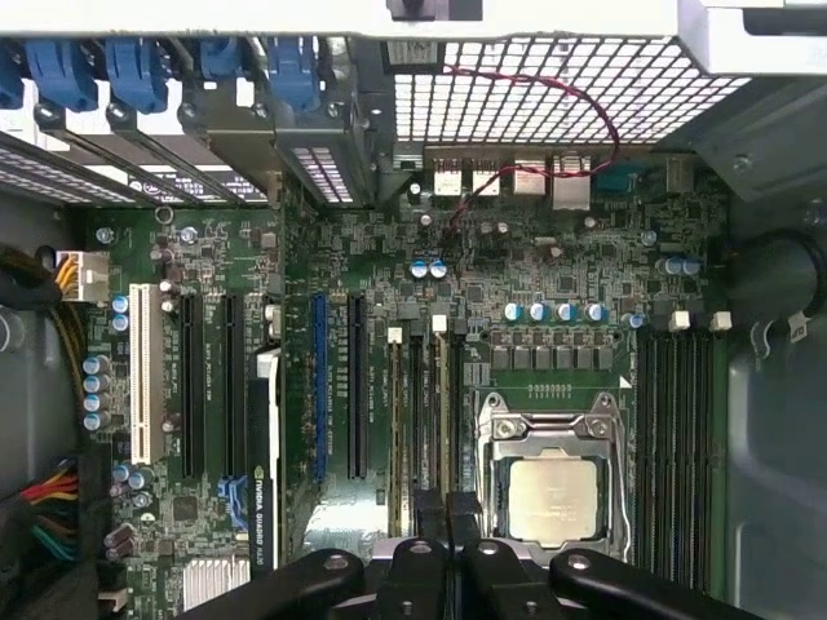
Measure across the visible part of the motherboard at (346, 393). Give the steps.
Real size ≈ 31.6 cm
Edges: (87, 407), (725, 374)
Size in the image = √((725 - 87)² + (407 - 374)²) = 639 px
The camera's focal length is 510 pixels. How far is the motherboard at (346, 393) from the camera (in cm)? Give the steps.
Distance = focal length × real size / size in the image = 510 × 31.6 / 639 = 25.2 cm
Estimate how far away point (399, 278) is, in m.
0.254
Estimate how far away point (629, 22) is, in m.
0.103
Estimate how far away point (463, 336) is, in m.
0.239
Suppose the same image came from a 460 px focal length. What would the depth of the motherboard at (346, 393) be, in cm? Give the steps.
Distance = focal length × real size / size in the image = 460 × 31.6 / 639 = 22.7 cm
